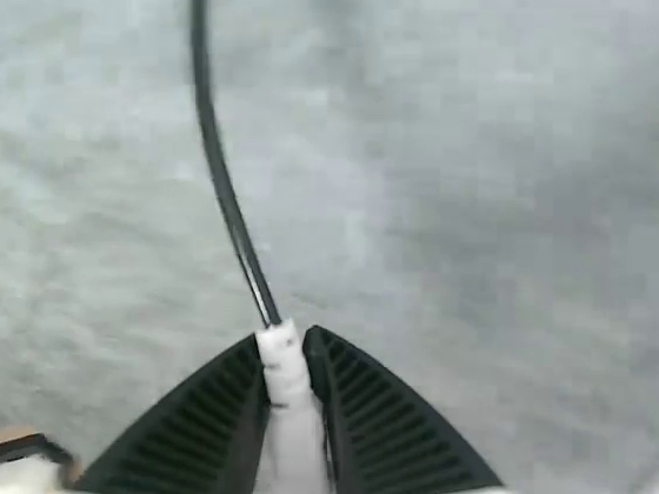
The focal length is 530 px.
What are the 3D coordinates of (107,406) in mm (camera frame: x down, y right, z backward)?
(58, -81, -194)

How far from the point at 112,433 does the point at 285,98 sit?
14.3 cm

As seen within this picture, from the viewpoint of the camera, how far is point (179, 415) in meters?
0.097

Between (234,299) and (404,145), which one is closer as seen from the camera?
(404,145)

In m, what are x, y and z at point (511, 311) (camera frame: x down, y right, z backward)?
(0.020, 0.057, -0.166)

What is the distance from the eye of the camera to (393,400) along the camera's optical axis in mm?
104

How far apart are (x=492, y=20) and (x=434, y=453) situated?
0.098m

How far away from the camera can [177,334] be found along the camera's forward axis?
0.177 metres

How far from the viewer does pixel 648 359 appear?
0.564 ft

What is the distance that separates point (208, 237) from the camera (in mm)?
159

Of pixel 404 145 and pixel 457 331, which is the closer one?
pixel 404 145

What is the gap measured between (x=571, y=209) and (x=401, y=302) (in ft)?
0.183

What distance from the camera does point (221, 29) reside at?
131 mm

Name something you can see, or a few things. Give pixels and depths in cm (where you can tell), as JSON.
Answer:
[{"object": "black cord", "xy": [215, 148]}, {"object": "white plug", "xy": [290, 413], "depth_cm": 11.5}]

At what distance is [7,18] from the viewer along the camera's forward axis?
134mm

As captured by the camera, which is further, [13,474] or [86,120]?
[13,474]

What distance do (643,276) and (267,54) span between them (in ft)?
0.411

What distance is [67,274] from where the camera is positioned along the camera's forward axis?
0.169 m
